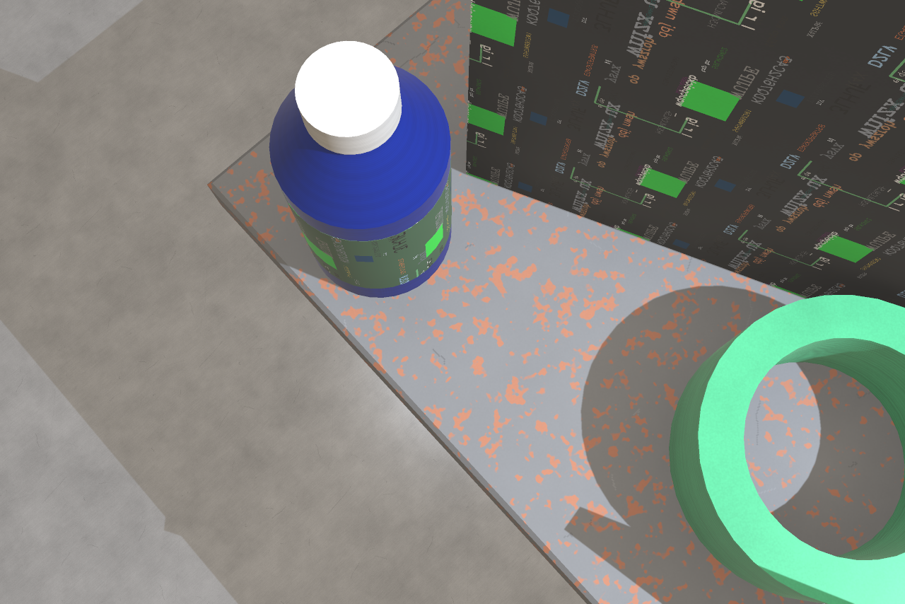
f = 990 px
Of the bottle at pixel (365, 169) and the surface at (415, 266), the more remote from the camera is the surface at (415, 266).
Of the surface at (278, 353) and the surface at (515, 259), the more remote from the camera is the surface at (278, 353).
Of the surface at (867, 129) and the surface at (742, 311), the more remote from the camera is the surface at (742, 311).
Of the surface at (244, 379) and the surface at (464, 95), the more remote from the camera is the surface at (244, 379).
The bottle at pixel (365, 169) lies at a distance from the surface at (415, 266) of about 8.0 cm.
